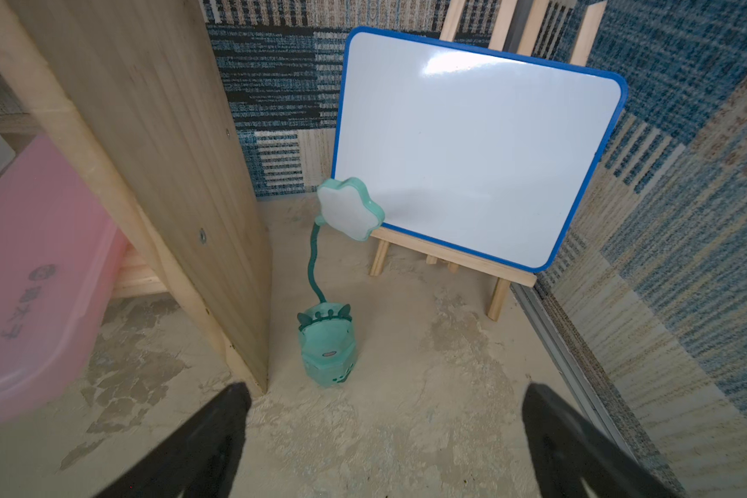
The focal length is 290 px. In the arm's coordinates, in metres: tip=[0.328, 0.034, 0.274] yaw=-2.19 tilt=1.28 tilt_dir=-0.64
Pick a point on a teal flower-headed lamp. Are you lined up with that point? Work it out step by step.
Teal flower-headed lamp: pixel (329, 352)
Going straight down, the gripper lands: below the image
Error right in the image ≈ -0.045 m
Error up in the image ≈ 0.103 m
Image right, in the arm's axes = (cos(yaw), sin(yaw)) = (cos(-2.19), sin(-2.19)) = (-0.580, -0.814)
Image up, in the arm's axes = (-sin(yaw), cos(yaw)) = (0.814, -0.580)
Move = error right * image right + error up * image up = -0.045 * (-0.580, -0.814) + 0.103 * (0.814, -0.580) = (0.110, -0.023) m
Goal = tip + move = (0.328, 0.034) + (0.110, -0.023) = (0.438, 0.011) m
Length of the move = sqrt(0.110^2 + (-0.023)^2) = 0.112 m
Lined up (within 0.02 m)? 0.112 >= 0.02, so no
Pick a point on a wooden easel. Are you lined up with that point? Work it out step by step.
Wooden easel: pixel (451, 254)
Going straight down, the gripper lands: below the image
Error right in the image ≈ 0.095 m
Error up in the image ≈ 0.231 m
Image right, in the arm's axes = (cos(yaw), sin(yaw)) = (cos(-2.19), sin(-2.19)) = (-0.580, -0.814)
Image up, in the arm's axes = (-sin(yaw), cos(yaw)) = (0.814, -0.580)
Move = error right * image right + error up * image up = 0.095 * (-0.580, -0.814) + 0.231 * (0.814, -0.580) = (0.133, -0.211) m
Goal = tip + move = (0.328, 0.034) + (0.133, -0.211) = (0.461, -0.177) m
Length of the move = sqrt(0.133^2 + (-0.211)^2) = 0.249 m
Lined up (within 0.02 m)? 0.249 >= 0.02, so no
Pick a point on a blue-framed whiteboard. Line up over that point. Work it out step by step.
Blue-framed whiteboard: pixel (469, 147)
Going straight down, the gripper lands: below the image
Error right in the image ≈ 0.097 m
Error up in the image ≈ 0.278 m
Image right, in the arm's axes = (cos(yaw), sin(yaw)) = (cos(-2.19), sin(-2.19)) = (-0.580, -0.814)
Image up, in the arm's axes = (-sin(yaw), cos(yaw)) = (0.814, -0.580)
Move = error right * image right + error up * image up = 0.097 * (-0.580, -0.814) + 0.278 * (0.814, -0.580) = (0.170, -0.240) m
Goal = tip + move = (0.328, 0.034) + (0.170, -0.240) = (0.498, -0.206) m
Length of the move = sqrt(0.170^2 + (-0.240)^2) = 0.294 m
Lined up before the move (within 0.02 m)? 0.294 >= 0.02, so no
